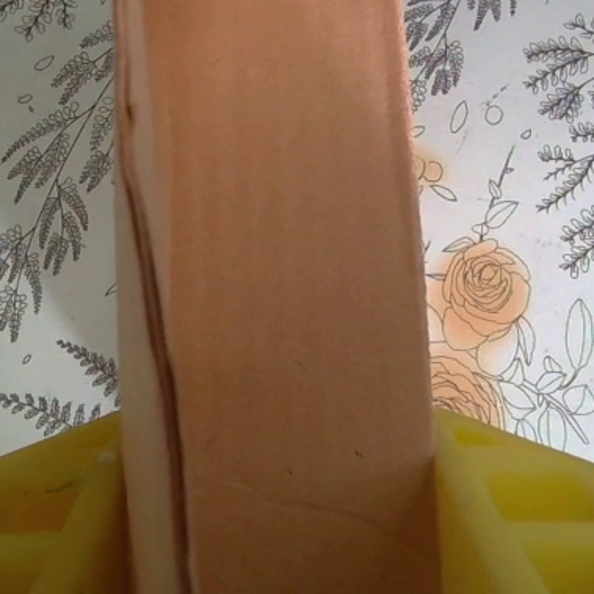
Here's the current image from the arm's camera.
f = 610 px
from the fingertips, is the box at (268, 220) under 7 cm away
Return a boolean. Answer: True
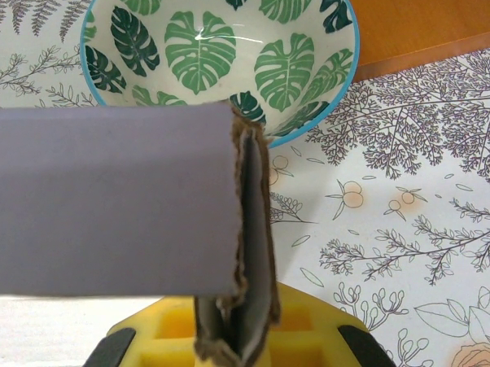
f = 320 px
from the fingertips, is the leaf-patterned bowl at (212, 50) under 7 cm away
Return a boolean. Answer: False
